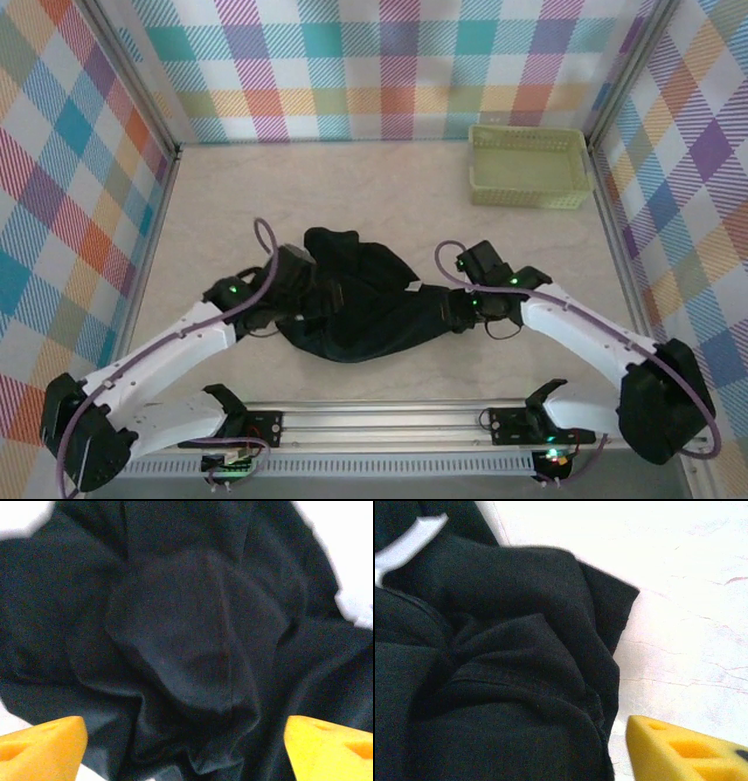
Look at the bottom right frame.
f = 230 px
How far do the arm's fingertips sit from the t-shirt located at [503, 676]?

approx 3.5 centimeters

